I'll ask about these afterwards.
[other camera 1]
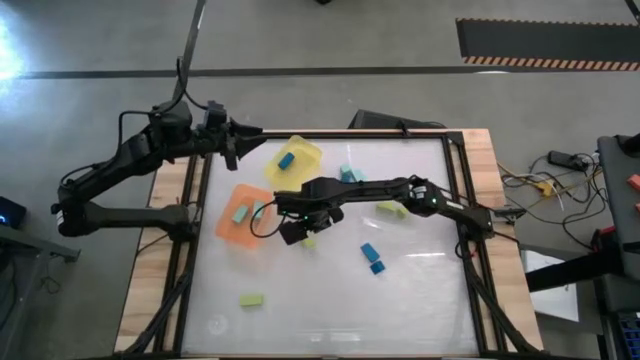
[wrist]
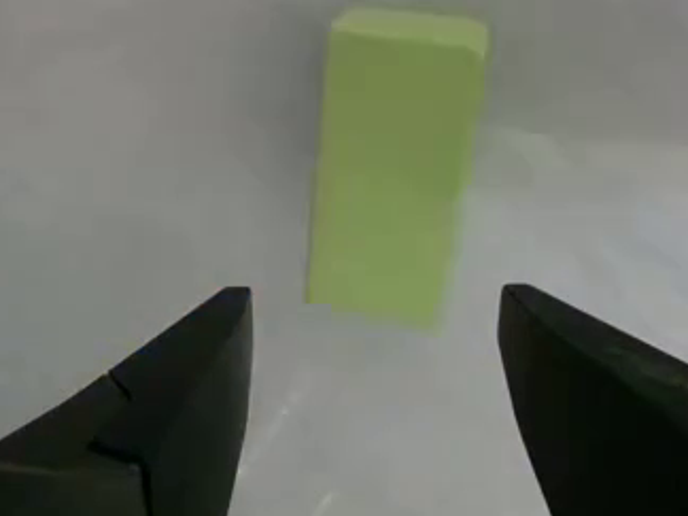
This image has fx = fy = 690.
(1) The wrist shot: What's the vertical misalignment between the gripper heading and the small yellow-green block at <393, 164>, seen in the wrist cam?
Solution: The small yellow-green block at <393, 164> is 0.6 inches up.
